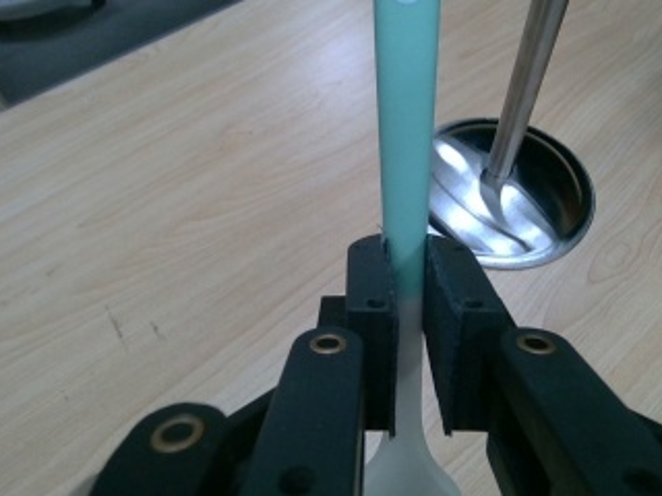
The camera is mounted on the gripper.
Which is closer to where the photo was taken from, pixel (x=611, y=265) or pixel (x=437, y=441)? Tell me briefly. Pixel (x=437, y=441), by the look of it.
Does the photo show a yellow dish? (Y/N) N
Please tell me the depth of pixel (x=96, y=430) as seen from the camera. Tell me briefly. It's about 27.2 cm away.
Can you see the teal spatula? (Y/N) Y
